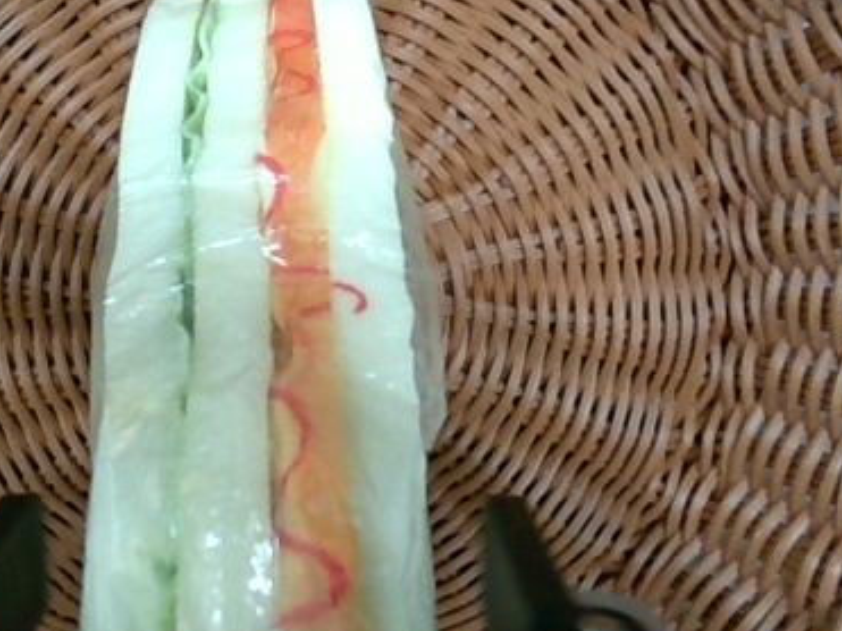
For this image, determine the depth of the basket at (x=700, y=121). No need to be exact. Reply in plain English.
Answer:
Its depth is about 22 cm.
left or right of the gripper, the basket at (x=700, y=121)? Reply in plain English.
Answer:
Right for the basket at (x=700, y=121).
The basket at (x=700, y=121) relative to the end effector axis, up/down, as seen from the wrist camera? No need to be exact. Reply in plain English.
Answer:
Move 7 cm up.
